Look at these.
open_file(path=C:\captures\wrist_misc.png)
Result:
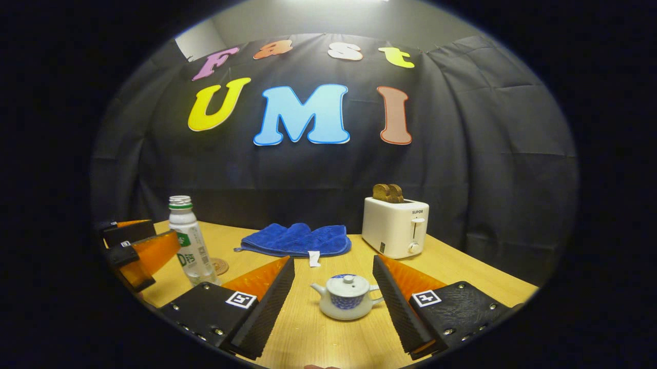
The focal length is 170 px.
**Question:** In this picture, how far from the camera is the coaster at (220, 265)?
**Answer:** 26.5 cm

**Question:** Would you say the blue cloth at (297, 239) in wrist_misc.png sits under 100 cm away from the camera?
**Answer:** yes

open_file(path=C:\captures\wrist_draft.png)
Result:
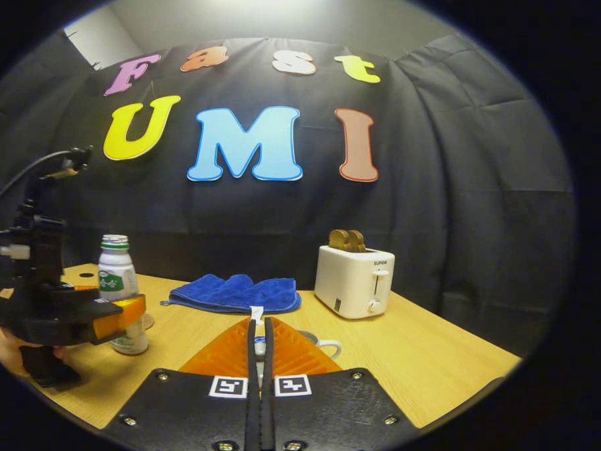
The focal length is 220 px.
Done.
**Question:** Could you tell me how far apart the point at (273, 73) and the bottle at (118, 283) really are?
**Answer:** 94.0 cm

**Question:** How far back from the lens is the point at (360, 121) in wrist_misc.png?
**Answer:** 55.6 cm

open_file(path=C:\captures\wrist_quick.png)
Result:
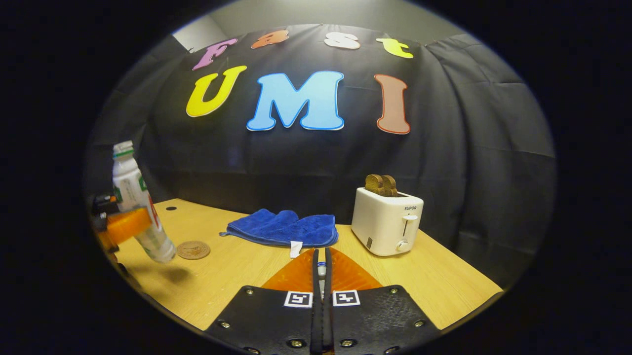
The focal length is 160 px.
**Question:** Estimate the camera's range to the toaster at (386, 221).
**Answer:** 30.8 cm

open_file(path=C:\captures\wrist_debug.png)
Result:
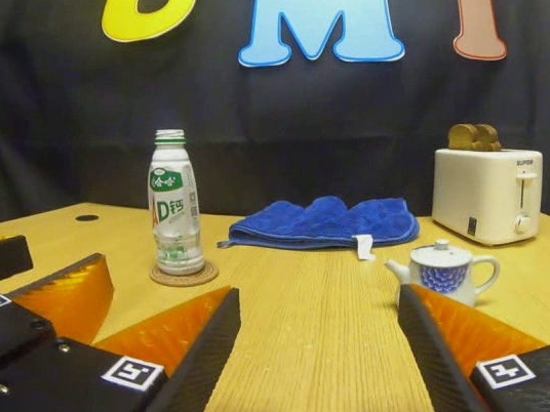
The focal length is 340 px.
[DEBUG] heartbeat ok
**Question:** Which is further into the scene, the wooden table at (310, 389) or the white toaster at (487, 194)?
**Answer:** the white toaster

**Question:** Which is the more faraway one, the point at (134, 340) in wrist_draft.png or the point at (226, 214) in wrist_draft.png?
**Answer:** the point at (226, 214) in wrist_draft.png

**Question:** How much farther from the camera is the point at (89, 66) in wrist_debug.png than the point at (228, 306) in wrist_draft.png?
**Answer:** 27.9 cm

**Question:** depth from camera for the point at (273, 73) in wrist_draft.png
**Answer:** 65.3 cm

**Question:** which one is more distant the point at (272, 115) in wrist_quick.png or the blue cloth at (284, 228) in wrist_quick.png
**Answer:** the point at (272, 115) in wrist_quick.png

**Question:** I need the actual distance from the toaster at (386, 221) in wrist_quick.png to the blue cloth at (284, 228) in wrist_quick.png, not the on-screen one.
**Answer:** 26.7 cm

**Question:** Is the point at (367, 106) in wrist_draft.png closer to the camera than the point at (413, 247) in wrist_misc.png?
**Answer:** no

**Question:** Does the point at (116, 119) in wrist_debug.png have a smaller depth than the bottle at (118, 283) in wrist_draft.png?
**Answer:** no

